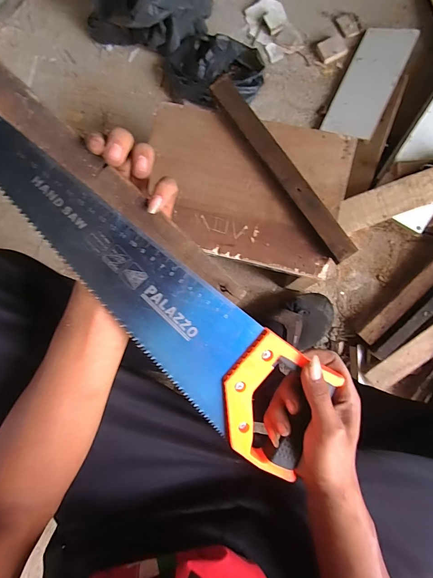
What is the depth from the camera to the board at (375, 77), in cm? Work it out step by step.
Edge pixels: (395, 28), (343, 135)
Real span across the view ~ 25.2 cm
Span in the image = sqrt((395 - 343)**2 + (135 - 28)**2) = 119 px
Focal length ~ 330 px
Distance = focal length * real span / span in the image = 330 * 25.2 / 119 = 69.9 cm
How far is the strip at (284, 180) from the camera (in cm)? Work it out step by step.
Edge pixels: (215, 81), (348, 257)
Real span across the view ~ 32.6 cm
Span in the image = sqrt((348 - 215)**2 + (257 - 81)**2) = 221 px
Distance = focal length * real span / span in the image = 330 * 32.6 / 221 = 48.7 cm
